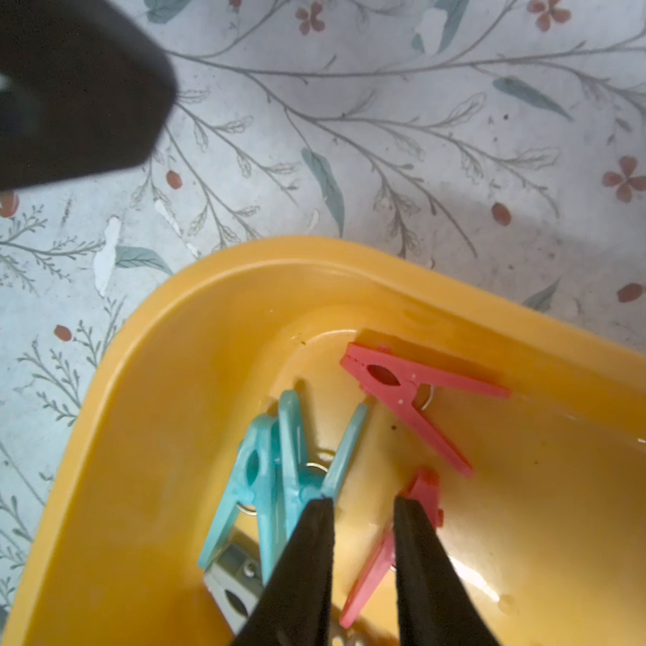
[request] How far above or below the gripper's pointing line is the red clothespin seen at [390, 378] in the wrist camera image, in centimetres? Positive means down.
[reply] -1.6
[request] How much does the wrist need to advance for the fingertips to be even with the red clothespin seen at [390, 378], in centimetres?
[reply] 3.8
[request] Which way is the red clothespin seen at [390, 378] from the fingertips, left or right, and how far, in centimetres? Use signs: + is right.
[reply] 0.8
